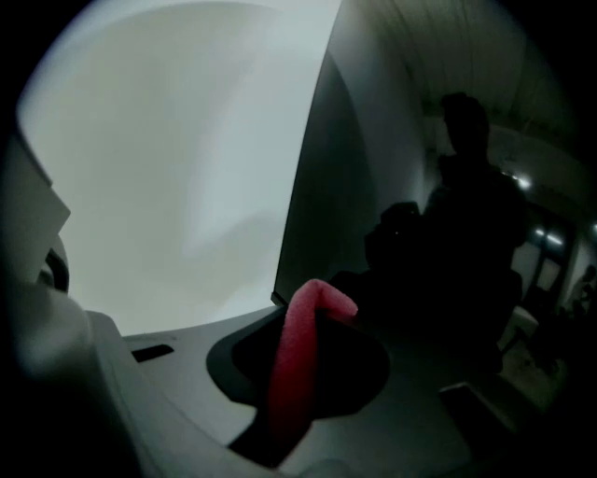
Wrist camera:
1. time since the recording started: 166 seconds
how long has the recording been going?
166 seconds
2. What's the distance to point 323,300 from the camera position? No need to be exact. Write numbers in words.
Four inches.
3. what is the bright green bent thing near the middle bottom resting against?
the bent thing there is actually pinkish red, not green, and it's in front of a black shape.
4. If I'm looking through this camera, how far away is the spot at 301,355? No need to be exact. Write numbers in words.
Three inches.
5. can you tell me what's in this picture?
it's a dim fisheye view of a big pale surface on the left, a bent reddish thing in front of a black shape, and a dark silhouette that looks like a person on the right.
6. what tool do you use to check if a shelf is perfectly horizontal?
a spirit level
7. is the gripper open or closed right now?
i can't tell for sure, since the jaws aren't clearly visible in this dark view.
